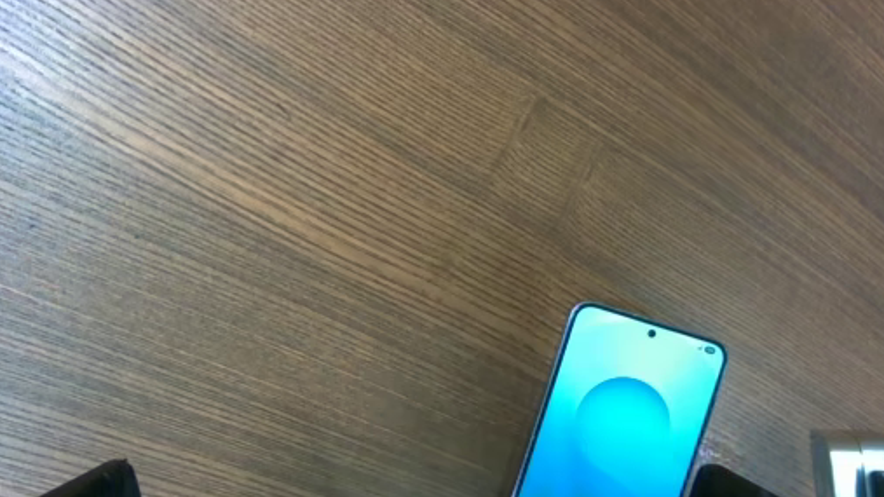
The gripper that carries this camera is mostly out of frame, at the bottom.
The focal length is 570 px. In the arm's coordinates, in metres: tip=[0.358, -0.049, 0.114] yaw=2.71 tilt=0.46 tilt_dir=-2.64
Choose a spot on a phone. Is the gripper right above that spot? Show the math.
Phone: pixel (625, 410)
Where the gripper would land: (325, 349)
Offset right in the picture ≈ 0.131 m
Offset up in the picture ≈ -0.032 m
Picture right, in the arm's axes = (cos(yaw), sin(yaw)) = (cos(2.71), sin(2.71)) = (-0.908, 0.418)
Picture up, in the arm's axes = (-sin(yaw), cos(yaw)) = (-0.418, -0.908)
Move = offset right × picture right + offset up × picture up = 0.131 × (-0.908, 0.418) + (-0.032) × (-0.418, -0.908) = (-0.106, 0.084) m
Goal = tip + move = (0.358, -0.049) + (-0.106, 0.084) = (0.252, 0.035) m
Distance to move = √((-0.106)² + 0.084²) = 0.135 m
Lined up (within 0.02 m)? 0.135 ≥ 0.02, so no
